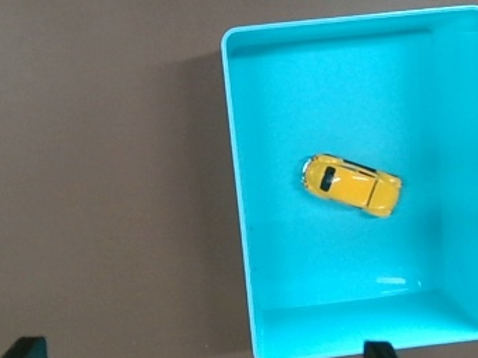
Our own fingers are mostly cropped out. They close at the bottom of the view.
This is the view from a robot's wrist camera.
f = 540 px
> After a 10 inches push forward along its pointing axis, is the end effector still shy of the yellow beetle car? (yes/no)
Yes
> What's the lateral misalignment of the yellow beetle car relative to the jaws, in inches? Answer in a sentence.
Compared with the fingertips, the yellow beetle car sits off to the side by 4.4 inches to the right.
